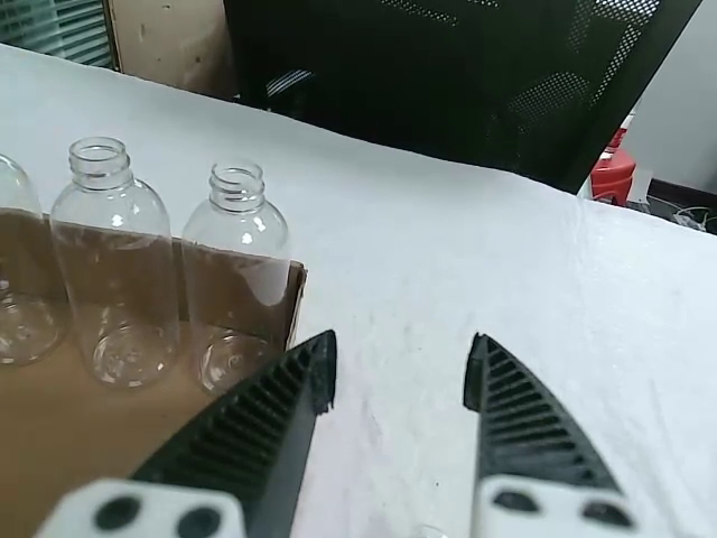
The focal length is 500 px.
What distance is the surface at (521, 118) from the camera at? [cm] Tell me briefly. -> In camera coordinates, the surface at (521, 118) has a depth of 53 centimeters.
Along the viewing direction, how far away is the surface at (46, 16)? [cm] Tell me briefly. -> The estimated depth of the surface at (46, 16) from the camera is 86 centimeters.
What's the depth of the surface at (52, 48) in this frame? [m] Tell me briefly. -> The surface at (52, 48) has a depth from the camera of 0.89 meters.
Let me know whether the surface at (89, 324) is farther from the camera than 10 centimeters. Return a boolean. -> True
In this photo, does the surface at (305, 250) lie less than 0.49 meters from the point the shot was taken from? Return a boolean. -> True
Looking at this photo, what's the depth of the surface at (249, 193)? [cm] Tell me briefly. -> Measured from the camera, the surface at (249, 193) is 18 centimeters away.
